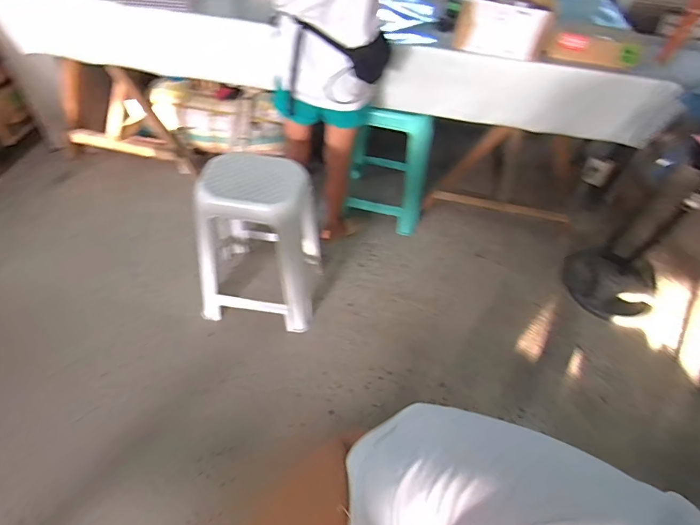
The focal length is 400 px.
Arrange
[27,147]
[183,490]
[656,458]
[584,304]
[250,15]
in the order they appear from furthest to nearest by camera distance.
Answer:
[27,147] → [584,304] → [250,15] → [656,458] → [183,490]

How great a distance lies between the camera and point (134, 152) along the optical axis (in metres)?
2.124

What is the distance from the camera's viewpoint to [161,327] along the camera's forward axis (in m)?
1.593

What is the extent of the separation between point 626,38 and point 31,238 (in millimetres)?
3131

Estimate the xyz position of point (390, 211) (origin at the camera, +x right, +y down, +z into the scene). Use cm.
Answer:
(19.9, -25.0, 200.1)

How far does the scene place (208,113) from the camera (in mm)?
2040

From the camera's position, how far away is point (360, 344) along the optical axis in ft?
5.339

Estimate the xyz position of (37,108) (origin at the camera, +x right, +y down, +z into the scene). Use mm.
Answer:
(-1670, -821, 2158)

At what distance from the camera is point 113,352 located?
5.042 ft

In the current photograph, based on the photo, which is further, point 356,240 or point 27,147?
point 27,147

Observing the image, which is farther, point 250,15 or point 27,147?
point 27,147

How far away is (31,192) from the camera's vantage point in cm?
219.7

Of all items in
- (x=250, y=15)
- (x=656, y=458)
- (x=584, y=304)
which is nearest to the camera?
(x=656, y=458)

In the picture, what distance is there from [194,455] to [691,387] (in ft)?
6.747

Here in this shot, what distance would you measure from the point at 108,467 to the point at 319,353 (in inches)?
30.33

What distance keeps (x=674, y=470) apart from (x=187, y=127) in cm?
261.4

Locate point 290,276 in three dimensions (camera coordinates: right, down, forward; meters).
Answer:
(-0.218, 0.050, 1.482)

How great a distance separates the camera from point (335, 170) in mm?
1745

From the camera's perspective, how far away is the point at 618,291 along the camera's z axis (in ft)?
6.751

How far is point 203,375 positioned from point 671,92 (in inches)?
77.10

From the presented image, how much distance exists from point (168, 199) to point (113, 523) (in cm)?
172.5

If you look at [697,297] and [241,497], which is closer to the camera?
[241,497]

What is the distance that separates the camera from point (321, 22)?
3.953 feet
